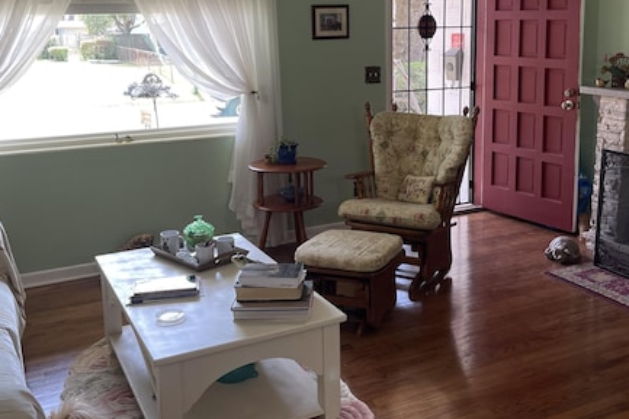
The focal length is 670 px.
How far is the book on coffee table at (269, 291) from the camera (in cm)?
249.0
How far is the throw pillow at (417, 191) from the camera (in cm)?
423.4
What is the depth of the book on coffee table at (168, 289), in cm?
267.8
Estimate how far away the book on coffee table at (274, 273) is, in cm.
256.1
